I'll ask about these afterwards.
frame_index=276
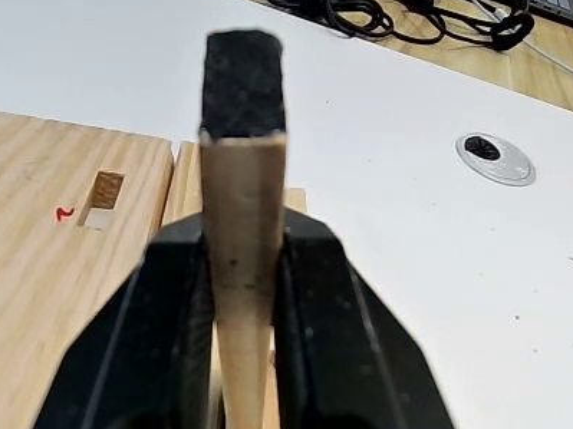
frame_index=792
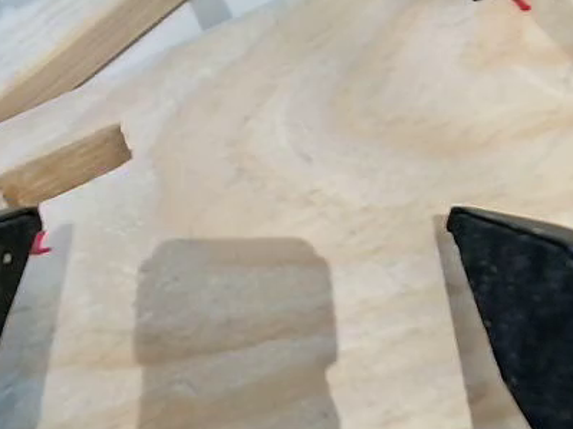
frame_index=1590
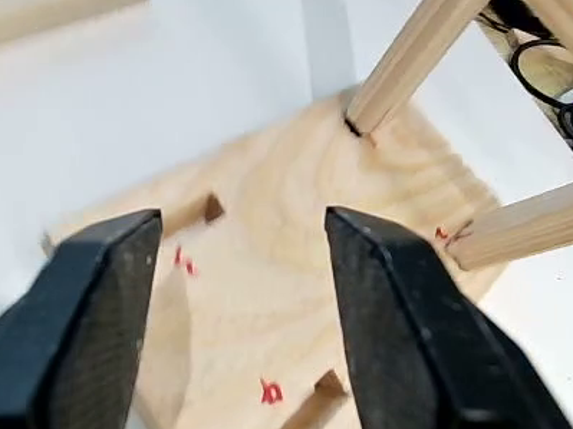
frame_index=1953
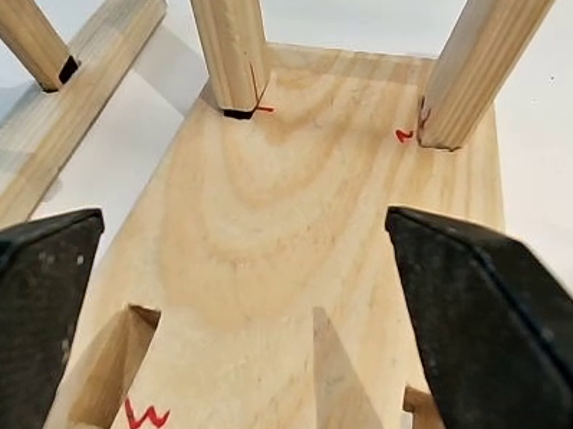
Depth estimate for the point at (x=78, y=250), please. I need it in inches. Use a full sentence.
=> In this image, the depth of the point at (x=78, y=250) is roughly 3.4 in.
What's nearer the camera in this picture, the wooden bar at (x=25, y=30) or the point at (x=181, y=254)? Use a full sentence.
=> Comparing how far the wooden bar at (x=25, y=30) and the point at (x=181, y=254) are from the camera, the nearer is the point at (x=181, y=254).
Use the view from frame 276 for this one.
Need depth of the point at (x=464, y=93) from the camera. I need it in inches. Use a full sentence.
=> The estimated depth of the point at (x=464, y=93) from the camera is 15.8 in.
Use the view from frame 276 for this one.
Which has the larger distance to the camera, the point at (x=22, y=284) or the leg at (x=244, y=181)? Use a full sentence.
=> Of the pair the point at (x=22, y=284) and the leg at (x=244, y=181), the one farther out is the point at (x=22, y=284).
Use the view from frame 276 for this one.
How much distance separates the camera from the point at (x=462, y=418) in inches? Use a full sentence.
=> Looking through the camera, the point at (x=462, y=418) is about 7.8 in away.
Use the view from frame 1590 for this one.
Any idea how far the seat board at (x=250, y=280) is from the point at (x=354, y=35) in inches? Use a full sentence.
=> distance from the seat board at (x=250, y=280) to the point at (x=354, y=35) is roughly 9.1 in
